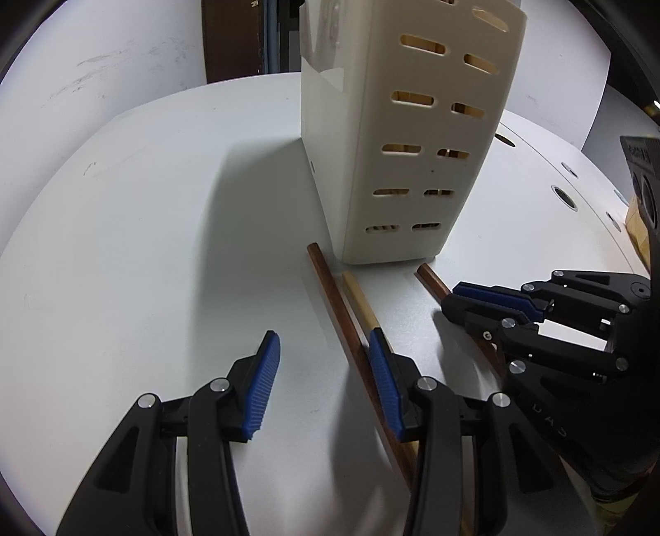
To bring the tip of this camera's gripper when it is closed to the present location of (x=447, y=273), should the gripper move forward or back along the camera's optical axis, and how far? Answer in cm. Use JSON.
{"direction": "forward", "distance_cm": 3.2}

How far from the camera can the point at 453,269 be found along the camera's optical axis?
0.165 metres

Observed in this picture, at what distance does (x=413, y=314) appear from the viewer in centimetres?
14.2

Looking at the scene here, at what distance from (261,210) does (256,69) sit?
2.052 m

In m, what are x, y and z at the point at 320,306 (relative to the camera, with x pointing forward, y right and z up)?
(0.142, -0.004, -0.016)

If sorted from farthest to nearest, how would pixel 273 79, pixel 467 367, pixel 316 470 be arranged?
pixel 273 79
pixel 467 367
pixel 316 470

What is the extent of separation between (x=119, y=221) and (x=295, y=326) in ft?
0.663

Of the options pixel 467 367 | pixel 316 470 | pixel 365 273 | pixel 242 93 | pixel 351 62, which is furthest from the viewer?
pixel 242 93

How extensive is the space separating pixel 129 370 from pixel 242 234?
12.0 centimetres

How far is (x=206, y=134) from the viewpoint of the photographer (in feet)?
0.923

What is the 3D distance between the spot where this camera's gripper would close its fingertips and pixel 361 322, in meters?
0.022

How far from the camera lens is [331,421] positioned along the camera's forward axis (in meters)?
0.106

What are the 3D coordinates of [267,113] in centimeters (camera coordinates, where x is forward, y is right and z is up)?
(32.6, -9.3, 25.6)

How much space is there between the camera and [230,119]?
12.29 inches

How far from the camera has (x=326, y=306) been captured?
0.466 feet

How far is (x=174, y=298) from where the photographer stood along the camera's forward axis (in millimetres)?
137

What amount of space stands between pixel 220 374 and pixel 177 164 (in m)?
0.243

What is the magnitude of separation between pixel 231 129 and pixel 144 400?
1.117 ft

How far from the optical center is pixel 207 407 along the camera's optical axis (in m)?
0.064

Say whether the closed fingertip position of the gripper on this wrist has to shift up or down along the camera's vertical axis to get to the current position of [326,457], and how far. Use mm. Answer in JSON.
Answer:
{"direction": "down", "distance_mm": 48}

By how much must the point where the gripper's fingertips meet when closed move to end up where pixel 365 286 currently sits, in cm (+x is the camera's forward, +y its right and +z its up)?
(2.1, 2.3, 3.0)

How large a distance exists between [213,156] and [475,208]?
0.285m

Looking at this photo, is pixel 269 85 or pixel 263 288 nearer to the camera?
pixel 263 288

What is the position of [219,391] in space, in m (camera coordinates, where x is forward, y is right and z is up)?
(0.072, -0.036, -0.038)

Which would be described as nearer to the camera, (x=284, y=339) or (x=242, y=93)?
(x=284, y=339)

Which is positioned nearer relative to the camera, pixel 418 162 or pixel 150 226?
pixel 418 162

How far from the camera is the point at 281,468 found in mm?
91
